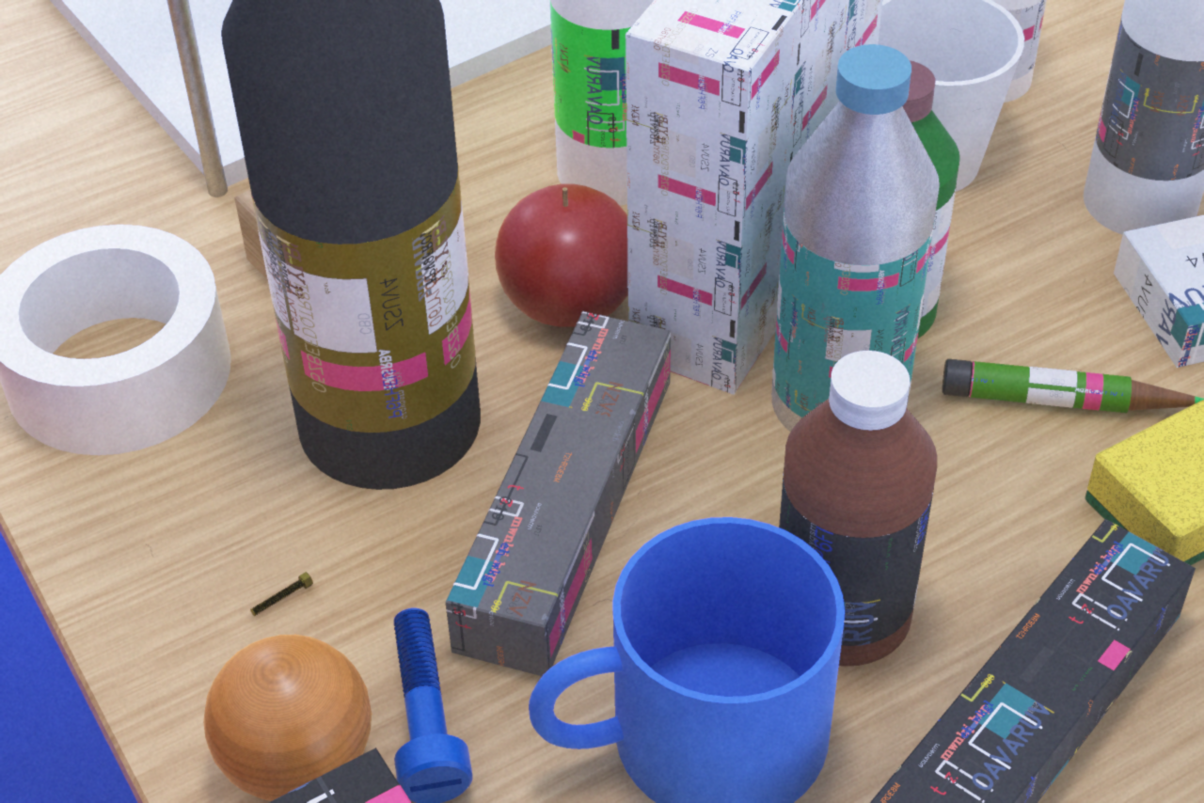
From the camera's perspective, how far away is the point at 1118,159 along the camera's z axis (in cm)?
99.3

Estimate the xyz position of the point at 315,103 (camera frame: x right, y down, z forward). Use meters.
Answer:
(-0.109, -0.114, 0.745)

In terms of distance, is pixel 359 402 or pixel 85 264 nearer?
pixel 359 402

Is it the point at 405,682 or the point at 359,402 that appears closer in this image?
the point at 405,682

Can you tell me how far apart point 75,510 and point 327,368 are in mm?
149

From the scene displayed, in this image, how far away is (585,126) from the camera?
1008mm

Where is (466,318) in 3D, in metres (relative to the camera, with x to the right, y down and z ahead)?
(-0.061, -0.037, 0.875)

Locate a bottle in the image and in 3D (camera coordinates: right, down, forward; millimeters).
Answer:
(853, 234), at (106, -70, 824)

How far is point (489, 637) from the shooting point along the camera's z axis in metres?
0.83

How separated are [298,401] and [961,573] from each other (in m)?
0.31

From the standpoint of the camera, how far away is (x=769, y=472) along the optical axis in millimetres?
914

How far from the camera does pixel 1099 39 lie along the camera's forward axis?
1.14 meters

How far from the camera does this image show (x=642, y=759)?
30.72 inches

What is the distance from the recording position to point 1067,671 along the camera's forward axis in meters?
0.79

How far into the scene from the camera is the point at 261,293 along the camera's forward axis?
1002 mm

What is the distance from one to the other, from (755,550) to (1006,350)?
9.36 inches

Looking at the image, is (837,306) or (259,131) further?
(837,306)

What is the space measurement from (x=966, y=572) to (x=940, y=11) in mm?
328
